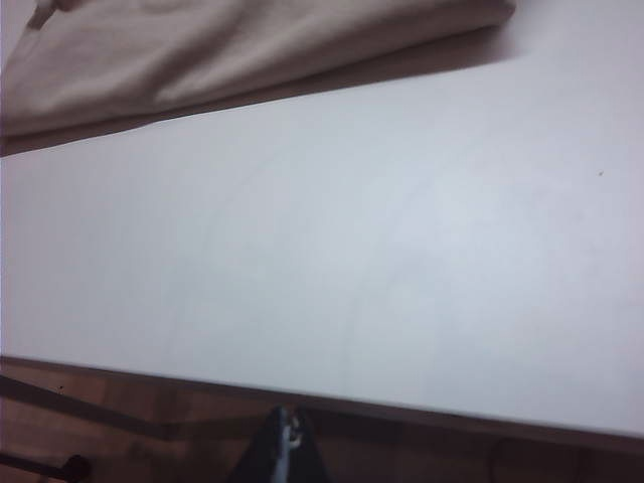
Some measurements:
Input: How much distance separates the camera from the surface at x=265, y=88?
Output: Roughly 30.0 centimetres
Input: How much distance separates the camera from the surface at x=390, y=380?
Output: Roughly 17.0 centimetres
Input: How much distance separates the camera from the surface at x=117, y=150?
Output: Roughly 33.6 centimetres
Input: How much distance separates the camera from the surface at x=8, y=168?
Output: Roughly 39.6 centimetres
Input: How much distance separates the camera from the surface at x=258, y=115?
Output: Roughly 28.9 centimetres
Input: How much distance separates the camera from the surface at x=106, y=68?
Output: Roughly 36.0 centimetres
